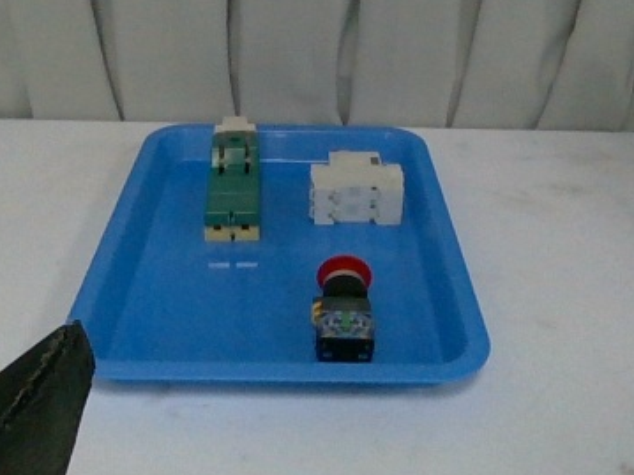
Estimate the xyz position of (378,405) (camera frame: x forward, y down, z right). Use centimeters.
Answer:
(44.1, 10.2, 3.8)

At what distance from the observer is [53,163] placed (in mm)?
668

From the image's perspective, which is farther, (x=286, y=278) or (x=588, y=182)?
(x=588, y=182)

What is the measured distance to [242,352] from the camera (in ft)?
1.545

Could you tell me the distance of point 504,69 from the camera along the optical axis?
0.702 m

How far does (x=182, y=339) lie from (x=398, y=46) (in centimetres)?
36.7

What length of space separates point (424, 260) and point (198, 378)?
0.210 metres

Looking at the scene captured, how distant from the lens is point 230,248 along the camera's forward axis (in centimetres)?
56.4

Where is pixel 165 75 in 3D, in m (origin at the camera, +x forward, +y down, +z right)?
(0.702, -0.165, -0.154)

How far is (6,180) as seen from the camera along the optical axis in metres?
0.640

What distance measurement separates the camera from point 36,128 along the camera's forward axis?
73.1 centimetres

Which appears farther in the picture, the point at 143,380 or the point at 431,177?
the point at 431,177

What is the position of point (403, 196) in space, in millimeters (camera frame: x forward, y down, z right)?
(578, -34, 71)

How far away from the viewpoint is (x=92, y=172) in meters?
0.657

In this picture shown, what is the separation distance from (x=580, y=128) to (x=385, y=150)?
231 millimetres

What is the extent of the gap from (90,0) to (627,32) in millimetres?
515

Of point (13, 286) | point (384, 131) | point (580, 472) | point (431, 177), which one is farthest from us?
point (384, 131)

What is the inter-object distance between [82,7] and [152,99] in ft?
0.382

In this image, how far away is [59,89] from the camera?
2.312 feet

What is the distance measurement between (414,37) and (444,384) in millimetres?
360

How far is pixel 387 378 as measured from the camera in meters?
0.419

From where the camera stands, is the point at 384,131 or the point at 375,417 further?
the point at 384,131

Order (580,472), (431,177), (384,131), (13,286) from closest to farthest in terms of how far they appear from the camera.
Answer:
(580,472) → (13,286) → (431,177) → (384,131)
